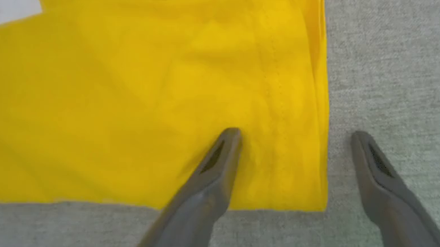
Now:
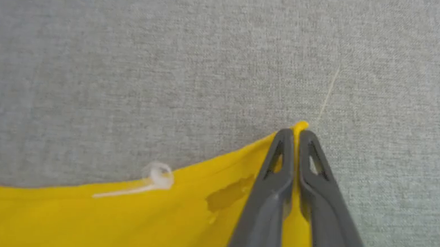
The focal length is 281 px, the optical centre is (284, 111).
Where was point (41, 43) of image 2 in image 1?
out of view
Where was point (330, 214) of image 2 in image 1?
on the gripper
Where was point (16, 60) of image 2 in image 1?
out of view
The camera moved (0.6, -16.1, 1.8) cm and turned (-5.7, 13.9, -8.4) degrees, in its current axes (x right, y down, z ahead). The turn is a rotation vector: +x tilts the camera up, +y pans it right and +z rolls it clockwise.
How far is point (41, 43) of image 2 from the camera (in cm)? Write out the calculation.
In image 1: out of view, so can't triangulate
Estimated depth: about 11.2 cm
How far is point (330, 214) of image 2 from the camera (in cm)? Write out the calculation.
In image 1: it moves with the camera, so can't triangulate
Estimated depth: about 6.9 cm
